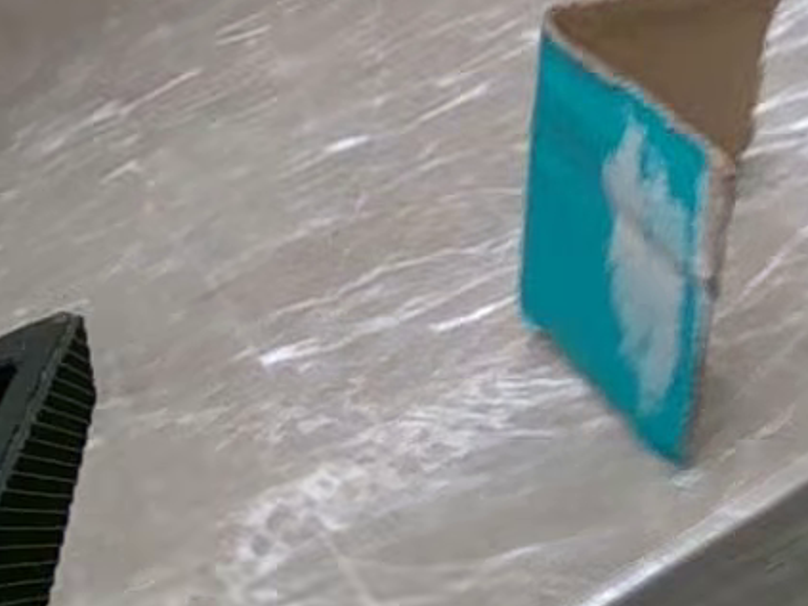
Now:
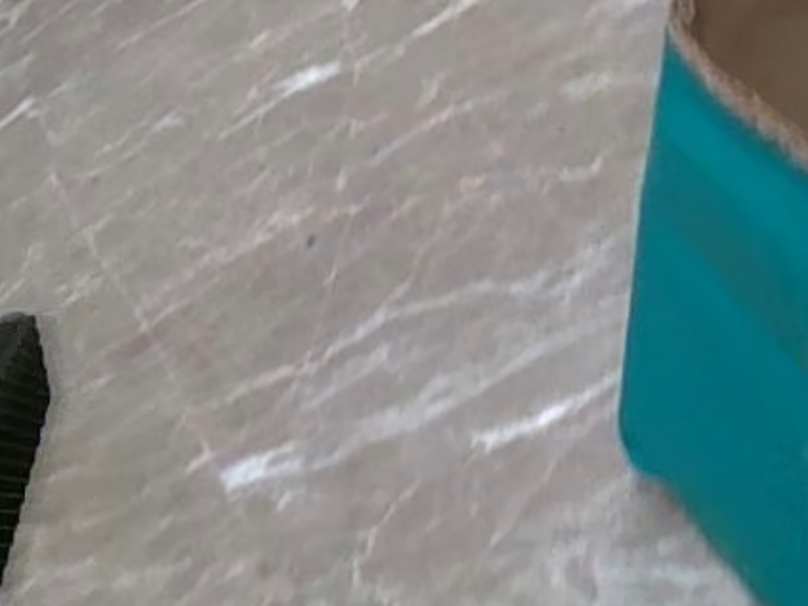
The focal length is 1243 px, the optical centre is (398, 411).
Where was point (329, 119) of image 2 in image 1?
[356, 167]
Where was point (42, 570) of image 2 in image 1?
[128, 417]
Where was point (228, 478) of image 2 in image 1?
[266, 360]
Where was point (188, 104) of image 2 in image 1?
[257, 160]
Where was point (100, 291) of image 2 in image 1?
[182, 267]
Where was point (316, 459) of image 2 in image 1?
[327, 345]
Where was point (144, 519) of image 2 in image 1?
[204, 386]
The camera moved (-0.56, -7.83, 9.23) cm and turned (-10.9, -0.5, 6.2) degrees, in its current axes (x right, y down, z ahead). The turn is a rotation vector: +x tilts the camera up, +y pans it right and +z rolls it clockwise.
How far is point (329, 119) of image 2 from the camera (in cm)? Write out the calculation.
Same point in image 1: (356, 167)
Lens distortion: small
With the camera's turn undone = (356, 167) rotated by (10.9, 0.5, -6.2) degrees = (324, -85)
Disparity in y = -85 - 119 = -204 px
Pixels from centre = -85 - 411 = -496 px
Depth = (focal length * move down - pixels from centre * move ahead) / disparity = (1243 * (-7.83) - (-496) * 9.23) / (-204) = (-9732.69 - (-4578.08)) / (-204) = -5154.61 / (-204) = 25.3 cm
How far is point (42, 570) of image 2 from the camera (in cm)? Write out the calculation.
Same point in image 1: (128, 417)
Lens distortion: small
With the camera's turn undone = (128, 417) rotated by (10.9, 0.5, -6.2) degrees = (125, 208)
Disparity in y = 208 - 570 = -362 px
Pixels from centre = 208 - 411 = -203 px
Depth = (focal length * move down - pixels from centre * move ahead) / disparity = (1243 * (-7.83) - (-203) * 9.23) / (-362) = (-9732.69 - (-1873.69)) / (-362) = -7859 / (-362) = 21.7 cm
